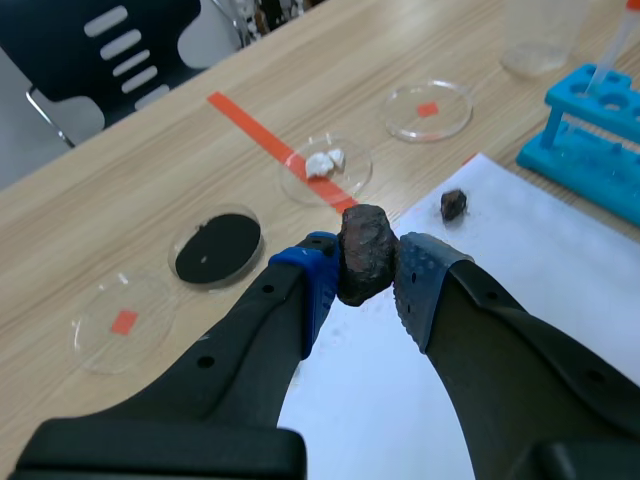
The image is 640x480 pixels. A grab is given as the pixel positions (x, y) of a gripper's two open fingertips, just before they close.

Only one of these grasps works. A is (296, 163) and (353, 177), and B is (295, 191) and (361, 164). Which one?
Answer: A

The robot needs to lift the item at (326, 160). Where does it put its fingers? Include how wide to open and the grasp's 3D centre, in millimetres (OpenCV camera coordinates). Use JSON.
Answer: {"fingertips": [[295, 182], [358, 153]], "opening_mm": 68, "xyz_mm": [3, -78, 383]}

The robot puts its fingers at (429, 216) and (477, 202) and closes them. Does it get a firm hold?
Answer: Yes

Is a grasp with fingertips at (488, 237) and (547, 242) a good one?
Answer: No

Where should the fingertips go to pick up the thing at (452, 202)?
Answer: [[426, 208], [478, 212]]

